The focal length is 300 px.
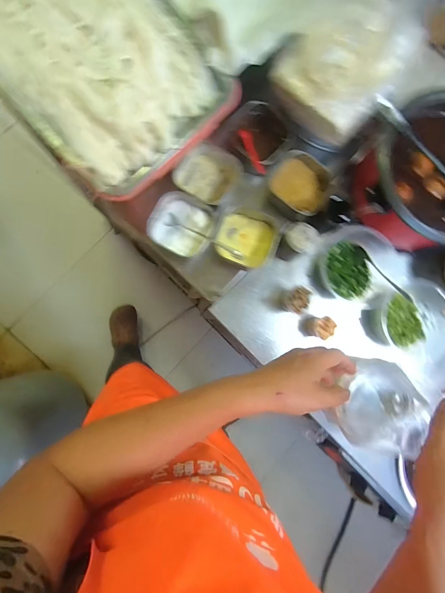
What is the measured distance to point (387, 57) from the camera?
454 mm

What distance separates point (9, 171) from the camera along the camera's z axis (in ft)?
4.406

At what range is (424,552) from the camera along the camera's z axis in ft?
0.897

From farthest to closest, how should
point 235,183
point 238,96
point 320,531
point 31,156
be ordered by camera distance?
point 31,156
point 320,531
point 235,183
point 238,96

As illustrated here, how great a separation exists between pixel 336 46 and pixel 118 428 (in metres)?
0.604

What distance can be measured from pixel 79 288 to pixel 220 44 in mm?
1116

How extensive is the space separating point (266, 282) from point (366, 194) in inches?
9.32

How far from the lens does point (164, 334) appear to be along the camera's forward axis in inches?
52.64

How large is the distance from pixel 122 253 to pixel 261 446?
1035 mm

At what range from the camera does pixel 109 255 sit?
132.9cm

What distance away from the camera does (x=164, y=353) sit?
53.30 inches

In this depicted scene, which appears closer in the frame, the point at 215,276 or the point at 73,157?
the point at 73,157

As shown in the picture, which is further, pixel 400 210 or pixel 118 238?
pixel 118 238

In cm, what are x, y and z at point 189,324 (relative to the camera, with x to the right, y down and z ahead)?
(-14.7, 12.3, 134.3)

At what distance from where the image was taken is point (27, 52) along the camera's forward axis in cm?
43.8

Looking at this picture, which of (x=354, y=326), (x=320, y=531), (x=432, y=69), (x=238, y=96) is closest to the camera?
(x=238, y=96)

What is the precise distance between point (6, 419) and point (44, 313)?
0.545 meters

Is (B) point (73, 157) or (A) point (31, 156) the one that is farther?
(A) point (31, 156)

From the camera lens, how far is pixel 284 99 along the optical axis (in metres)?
0.534

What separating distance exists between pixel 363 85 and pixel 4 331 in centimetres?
145.0

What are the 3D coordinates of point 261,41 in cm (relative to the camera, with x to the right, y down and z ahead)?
(6.3, -40.5, 48.0)

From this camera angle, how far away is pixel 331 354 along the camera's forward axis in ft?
1.119

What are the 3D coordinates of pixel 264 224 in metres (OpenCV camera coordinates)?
(0.081, -0.139, 0.582)
